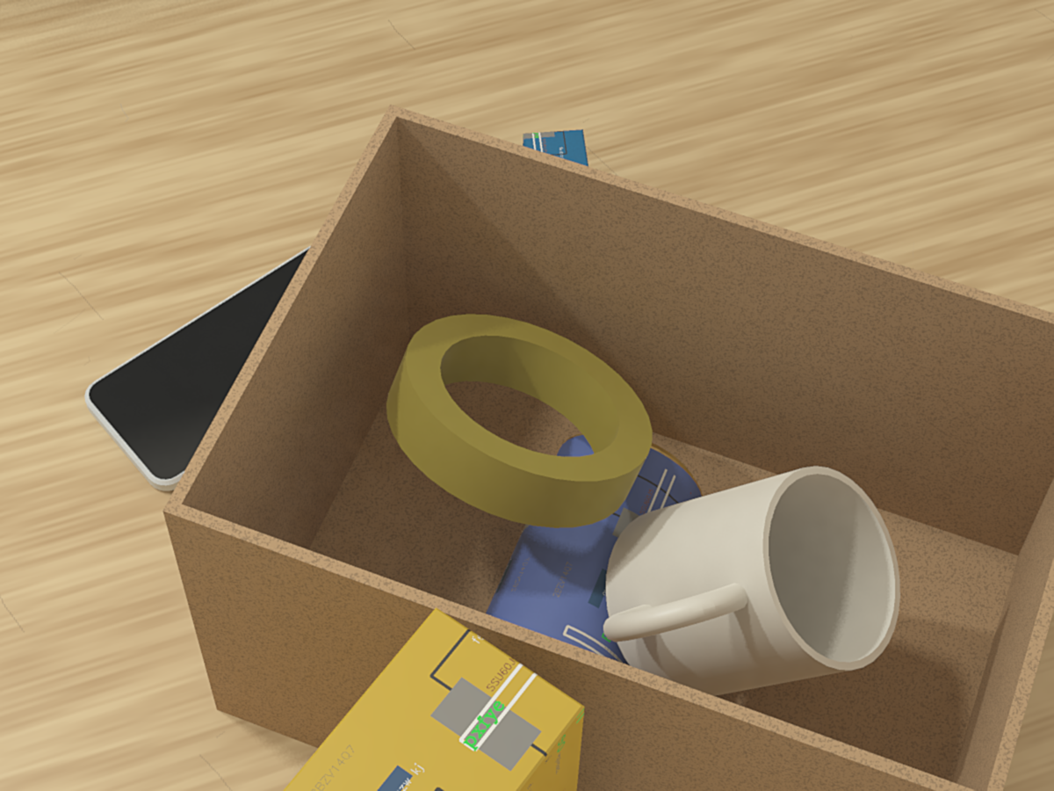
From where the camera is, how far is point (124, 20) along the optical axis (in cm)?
107.3

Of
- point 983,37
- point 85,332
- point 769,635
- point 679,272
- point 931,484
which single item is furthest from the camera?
point 983,37

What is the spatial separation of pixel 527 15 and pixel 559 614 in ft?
1.274

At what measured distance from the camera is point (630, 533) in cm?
82.6

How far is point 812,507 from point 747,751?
0.146 m

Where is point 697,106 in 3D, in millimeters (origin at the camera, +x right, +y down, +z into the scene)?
(87, -146, 1048)

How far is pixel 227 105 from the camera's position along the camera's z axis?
1044 millimetres

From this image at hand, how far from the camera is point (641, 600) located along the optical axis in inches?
31.60

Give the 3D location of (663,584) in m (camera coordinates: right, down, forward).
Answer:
(0.053, 0.072, 0.795)

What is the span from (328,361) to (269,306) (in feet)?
0.444

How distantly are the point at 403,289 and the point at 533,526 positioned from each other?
0.435 feet

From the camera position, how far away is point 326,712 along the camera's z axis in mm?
821

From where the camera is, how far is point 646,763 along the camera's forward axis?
74.2cm

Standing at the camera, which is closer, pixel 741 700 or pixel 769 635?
pixel 769 635

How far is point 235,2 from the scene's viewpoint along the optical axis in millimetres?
1082

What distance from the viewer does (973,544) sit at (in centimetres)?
91.1

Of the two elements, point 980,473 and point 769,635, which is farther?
point 980,473
